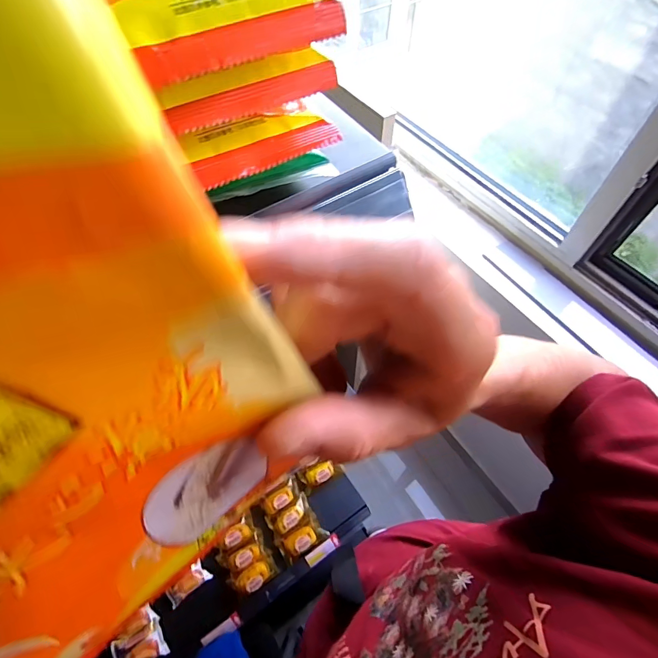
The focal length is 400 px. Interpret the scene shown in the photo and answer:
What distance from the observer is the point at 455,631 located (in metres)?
0.268

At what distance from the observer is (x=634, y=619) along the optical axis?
0.669 feet

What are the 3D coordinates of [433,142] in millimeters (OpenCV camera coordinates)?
(285, -512, 1082)

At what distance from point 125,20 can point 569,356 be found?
33.5cm

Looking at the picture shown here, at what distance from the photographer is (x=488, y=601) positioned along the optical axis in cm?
27.7

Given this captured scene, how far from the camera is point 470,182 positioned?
3.422ft

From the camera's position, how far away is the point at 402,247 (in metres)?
0.092

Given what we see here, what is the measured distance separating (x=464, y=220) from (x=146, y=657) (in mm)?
1295

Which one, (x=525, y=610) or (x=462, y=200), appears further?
(x=462, y=200)

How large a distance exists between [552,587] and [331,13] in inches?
13.22

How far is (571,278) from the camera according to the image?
35.39 inches

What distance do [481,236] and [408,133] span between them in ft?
1.193

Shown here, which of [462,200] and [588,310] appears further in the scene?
[462,200]

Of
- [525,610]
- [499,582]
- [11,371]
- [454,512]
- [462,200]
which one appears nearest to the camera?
[11,371]

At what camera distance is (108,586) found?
104 mm

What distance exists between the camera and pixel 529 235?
0.953m

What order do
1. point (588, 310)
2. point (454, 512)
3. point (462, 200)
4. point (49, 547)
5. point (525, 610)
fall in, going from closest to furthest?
point (49, 547)
point (525, 610)
point (588, 310)
point (462, 200)
point (454, 512)

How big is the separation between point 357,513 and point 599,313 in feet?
2.493

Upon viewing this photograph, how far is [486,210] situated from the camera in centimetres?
102.7

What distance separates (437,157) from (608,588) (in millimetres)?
1072

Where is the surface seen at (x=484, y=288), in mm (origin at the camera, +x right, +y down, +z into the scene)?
(368, -95, 933)

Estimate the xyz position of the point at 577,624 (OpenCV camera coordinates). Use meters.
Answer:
(0.141, 0.167, 0.223)

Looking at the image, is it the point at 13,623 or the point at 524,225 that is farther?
the point at 524,225
